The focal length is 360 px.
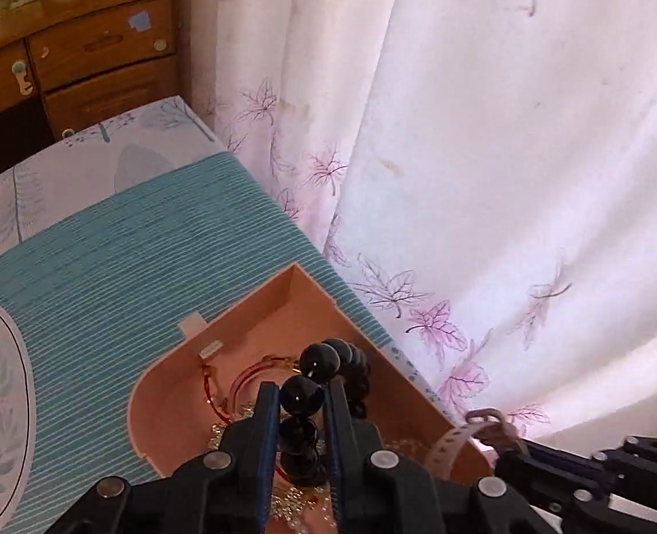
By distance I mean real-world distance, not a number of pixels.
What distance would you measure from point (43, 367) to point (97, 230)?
4.64 inches

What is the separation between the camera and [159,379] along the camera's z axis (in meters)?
0.161

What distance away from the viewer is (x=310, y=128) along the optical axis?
0.466 metres

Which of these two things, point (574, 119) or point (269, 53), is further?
point (269, 53)

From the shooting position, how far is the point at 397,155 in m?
0.314

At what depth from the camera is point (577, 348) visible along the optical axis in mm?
248

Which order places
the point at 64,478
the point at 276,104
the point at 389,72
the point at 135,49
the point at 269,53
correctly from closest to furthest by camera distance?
the point at 64,478, the point at 389,72, the point at 269,53, the point at 276,104, the point at 135,49

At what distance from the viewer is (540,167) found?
22.7 centimetres

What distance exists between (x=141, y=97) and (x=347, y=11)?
66.9 centimetres

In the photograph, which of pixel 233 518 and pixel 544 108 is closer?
pixel 233 518

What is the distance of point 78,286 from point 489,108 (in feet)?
1.089

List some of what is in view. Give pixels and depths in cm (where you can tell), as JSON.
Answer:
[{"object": "black bead bracelet", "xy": [332, 363]}, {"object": "pink tray", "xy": [174, 394], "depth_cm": 18.1}]

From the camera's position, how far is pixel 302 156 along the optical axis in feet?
1.680

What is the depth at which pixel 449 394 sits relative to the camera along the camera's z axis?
0.426 meters

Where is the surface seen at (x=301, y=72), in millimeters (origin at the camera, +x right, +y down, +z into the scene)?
(-31, -253, 410)

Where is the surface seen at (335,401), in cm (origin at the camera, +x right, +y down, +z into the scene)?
(0.3, 4.1, 10.3)

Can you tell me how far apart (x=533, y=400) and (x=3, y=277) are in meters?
0.499

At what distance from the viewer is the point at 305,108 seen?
0.445m
